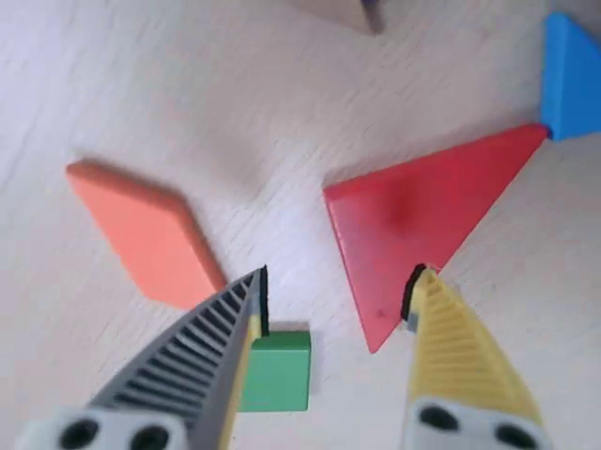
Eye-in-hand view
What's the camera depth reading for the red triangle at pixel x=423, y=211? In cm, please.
13.8

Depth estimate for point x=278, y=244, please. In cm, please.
14.5

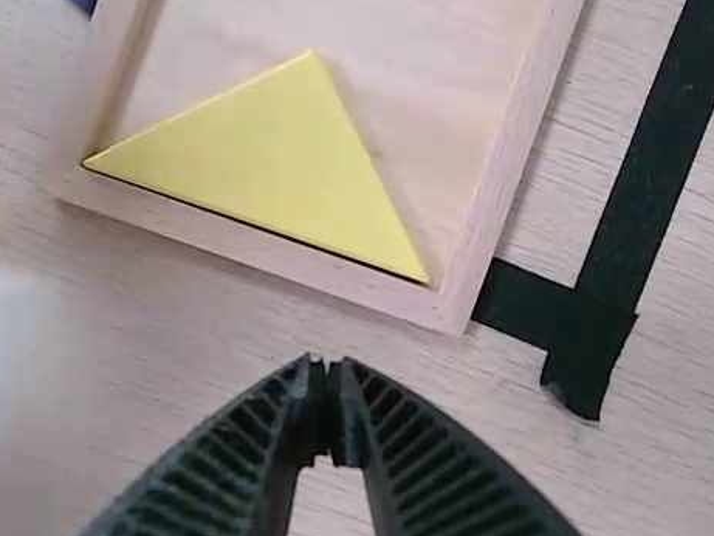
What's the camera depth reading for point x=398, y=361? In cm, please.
19.7

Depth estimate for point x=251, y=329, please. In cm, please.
19.7

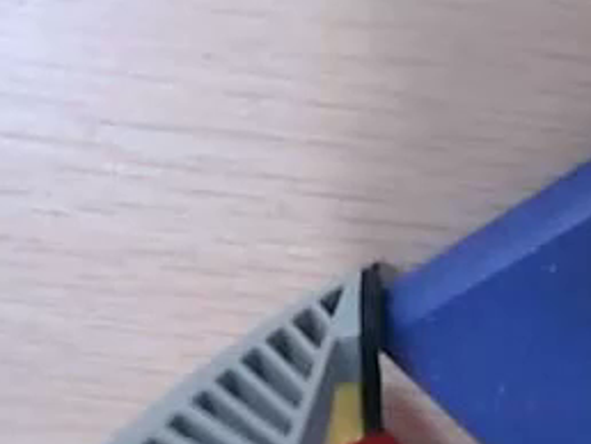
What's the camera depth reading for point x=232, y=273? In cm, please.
11.5

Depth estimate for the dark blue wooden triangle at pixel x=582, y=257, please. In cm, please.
10.4

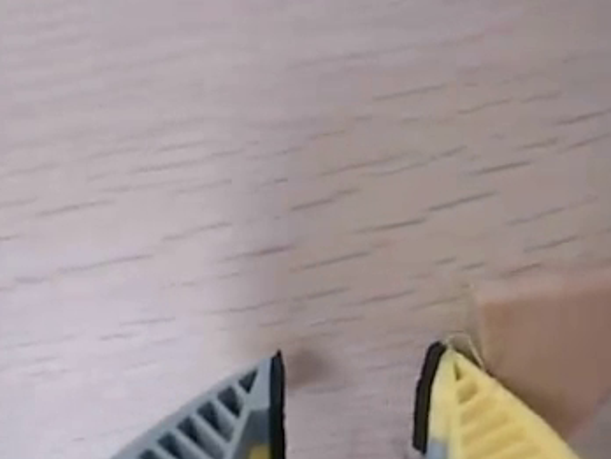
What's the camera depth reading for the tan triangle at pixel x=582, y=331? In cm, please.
11.1

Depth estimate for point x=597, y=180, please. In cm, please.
10.5

